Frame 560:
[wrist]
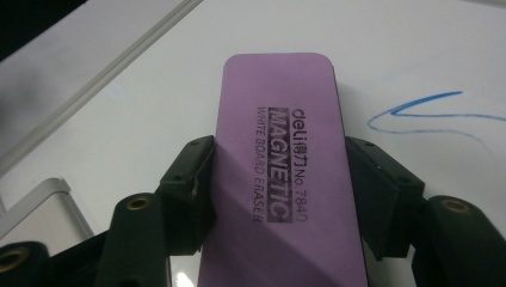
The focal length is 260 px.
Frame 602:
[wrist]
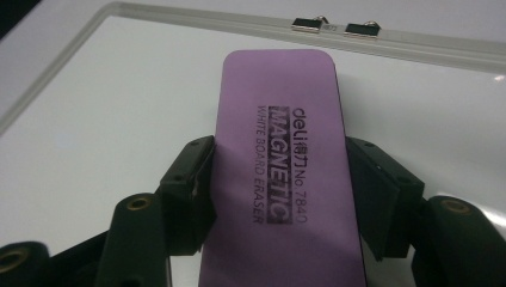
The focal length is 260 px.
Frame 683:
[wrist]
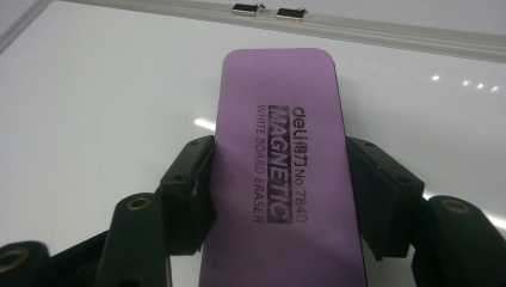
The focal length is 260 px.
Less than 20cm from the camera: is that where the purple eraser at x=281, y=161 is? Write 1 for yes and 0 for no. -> 1
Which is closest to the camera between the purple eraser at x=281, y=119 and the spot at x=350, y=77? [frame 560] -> the purple eraser at x=281, y=119
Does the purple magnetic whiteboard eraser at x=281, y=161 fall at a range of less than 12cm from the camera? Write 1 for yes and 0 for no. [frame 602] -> 1
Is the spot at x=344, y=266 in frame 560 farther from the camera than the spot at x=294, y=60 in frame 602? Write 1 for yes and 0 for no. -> 0
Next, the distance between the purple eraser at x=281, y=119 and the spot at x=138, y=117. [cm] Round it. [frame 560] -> about 13cm
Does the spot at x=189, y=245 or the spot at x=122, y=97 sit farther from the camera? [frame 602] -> the spot at x=122, y=97
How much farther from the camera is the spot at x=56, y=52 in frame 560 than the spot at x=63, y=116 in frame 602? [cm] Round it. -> 7cm
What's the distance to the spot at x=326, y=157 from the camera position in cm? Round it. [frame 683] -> about 8cm
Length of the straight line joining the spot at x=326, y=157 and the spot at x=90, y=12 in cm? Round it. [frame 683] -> about 25cm
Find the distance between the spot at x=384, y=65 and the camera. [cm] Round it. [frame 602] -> about 14cm
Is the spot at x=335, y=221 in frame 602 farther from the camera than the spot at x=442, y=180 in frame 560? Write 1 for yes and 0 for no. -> 0
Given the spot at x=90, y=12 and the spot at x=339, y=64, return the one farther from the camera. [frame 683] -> the spot at x=90, y=12
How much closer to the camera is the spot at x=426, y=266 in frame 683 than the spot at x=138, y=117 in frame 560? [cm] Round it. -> 12cm
